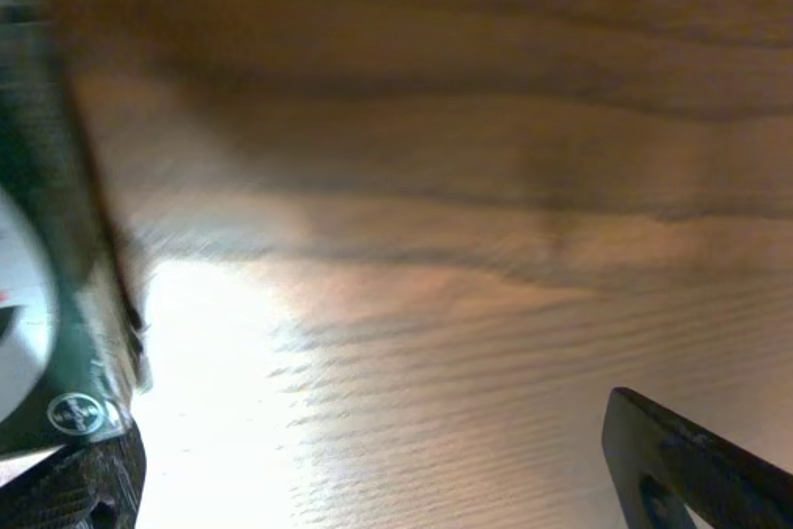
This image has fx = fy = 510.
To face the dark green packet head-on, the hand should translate 2.3 inches left and 0.8 inches up.
